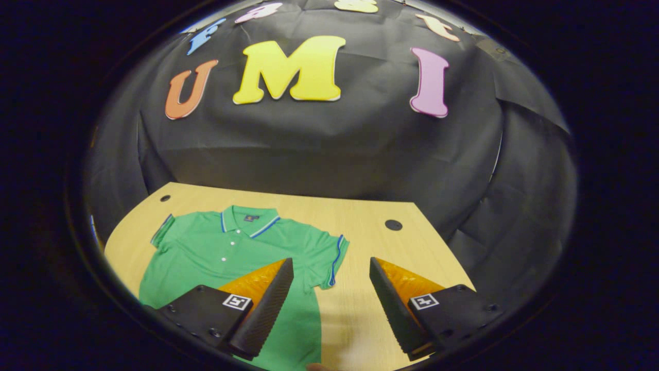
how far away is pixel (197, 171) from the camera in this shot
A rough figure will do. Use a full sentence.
Looking through the camera, pixel (197, 171) is about 0.52 m away.
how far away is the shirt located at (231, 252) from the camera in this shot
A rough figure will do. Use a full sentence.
Looking through the camera, the shirt located at (231, 252) is about 0.29 m away.
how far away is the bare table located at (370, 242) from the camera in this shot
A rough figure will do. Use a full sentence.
Looking through the camera, the bare table located at (370, 242) is about 0.38 m away.
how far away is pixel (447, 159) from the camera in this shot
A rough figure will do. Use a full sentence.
Looking through the camera, pixel (447, 159) is about 0.48 m away.
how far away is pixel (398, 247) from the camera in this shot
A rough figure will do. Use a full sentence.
Looking through the camera, pixel (398, 247) is about 0.36 m away.
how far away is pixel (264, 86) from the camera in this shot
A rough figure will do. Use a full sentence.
Looking through the camera, pixel (264, 86) is about 0.39 m away.
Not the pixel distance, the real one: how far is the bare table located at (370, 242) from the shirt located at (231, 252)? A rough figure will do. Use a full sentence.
A string stretched from the bare table located at (370, 242) to the shirt located at (231, 252) would measure 0.33 m.
